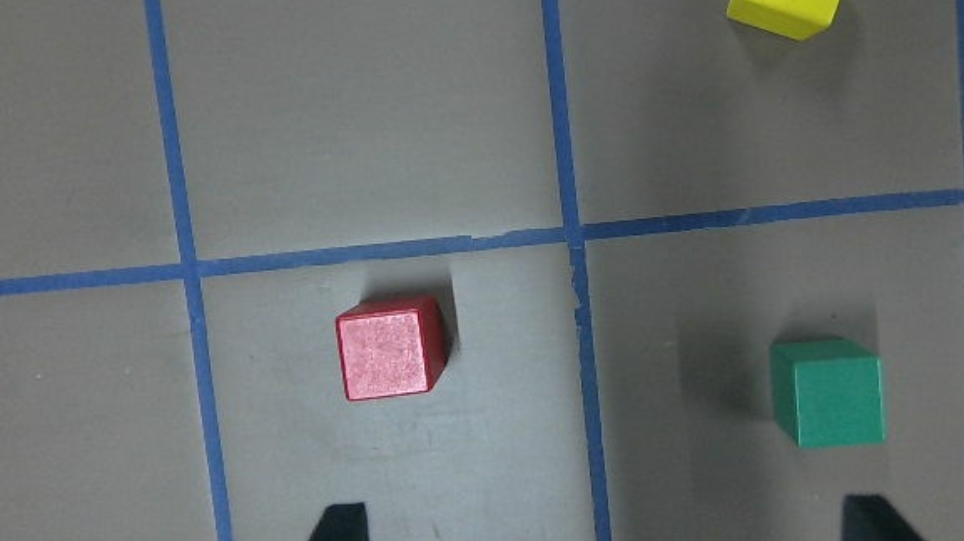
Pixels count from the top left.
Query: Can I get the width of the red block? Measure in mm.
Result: 63
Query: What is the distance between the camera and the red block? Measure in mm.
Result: 439
